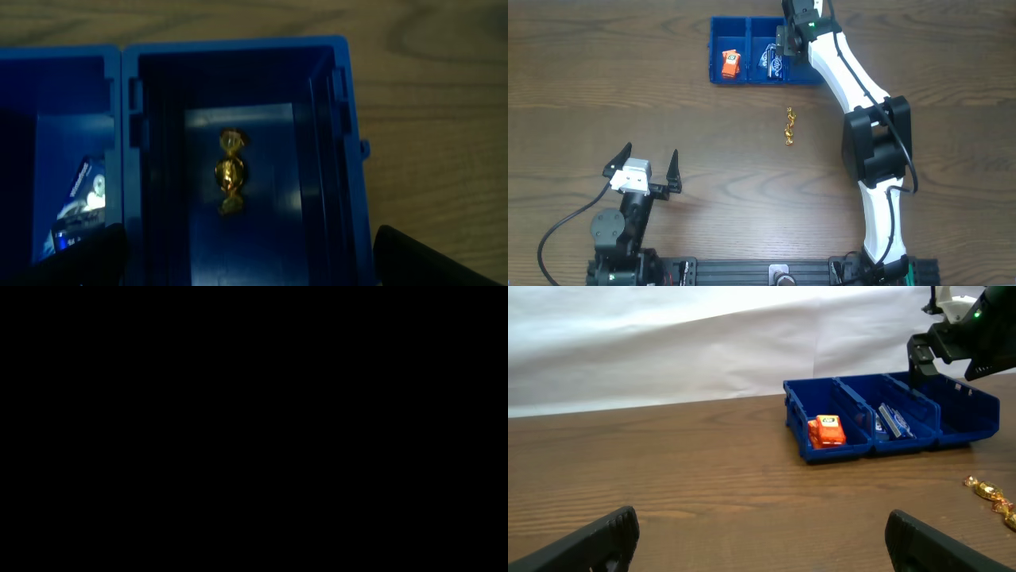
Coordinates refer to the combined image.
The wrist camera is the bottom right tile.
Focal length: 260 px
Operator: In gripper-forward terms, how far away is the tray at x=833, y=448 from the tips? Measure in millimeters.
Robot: ~258 mm
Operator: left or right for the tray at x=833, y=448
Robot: right
